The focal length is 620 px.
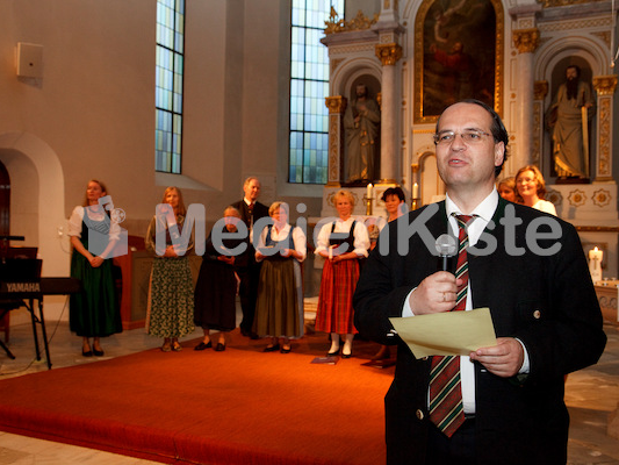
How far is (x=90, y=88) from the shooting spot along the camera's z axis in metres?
9.16

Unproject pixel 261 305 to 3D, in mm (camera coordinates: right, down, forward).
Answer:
(-501, 765, 6551)

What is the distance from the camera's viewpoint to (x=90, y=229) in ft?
20.5

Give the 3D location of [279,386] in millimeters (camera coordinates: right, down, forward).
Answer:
(-246, 1258, 5082)

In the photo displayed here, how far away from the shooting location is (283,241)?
6583mm

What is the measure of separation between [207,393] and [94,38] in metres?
6.48

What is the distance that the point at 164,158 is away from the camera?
1168 centimetres

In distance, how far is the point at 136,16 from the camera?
32.8ft

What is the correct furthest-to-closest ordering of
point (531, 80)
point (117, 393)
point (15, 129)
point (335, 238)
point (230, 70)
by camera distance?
1. point (230, 70)
2. point (531, 80)
3. point (15, 129)
4. point (335, 238)
5. point (117, 393)

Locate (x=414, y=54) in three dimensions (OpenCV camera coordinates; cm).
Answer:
(184, -313, 1088)

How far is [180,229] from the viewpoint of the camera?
6492 mm

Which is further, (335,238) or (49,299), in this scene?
(49,299)

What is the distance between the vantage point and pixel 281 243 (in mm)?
6575

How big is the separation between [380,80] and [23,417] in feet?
29.6

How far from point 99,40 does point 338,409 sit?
23.7ft

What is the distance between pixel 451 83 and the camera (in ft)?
35.0

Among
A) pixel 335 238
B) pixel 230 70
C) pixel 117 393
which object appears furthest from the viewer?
pixel 230 70

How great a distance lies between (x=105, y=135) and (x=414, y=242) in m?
8.60

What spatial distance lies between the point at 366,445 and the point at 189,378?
218cm

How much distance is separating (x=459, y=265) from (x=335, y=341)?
16.1ft

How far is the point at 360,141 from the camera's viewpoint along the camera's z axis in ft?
37.3

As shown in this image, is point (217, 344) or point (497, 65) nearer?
point (217, 344)
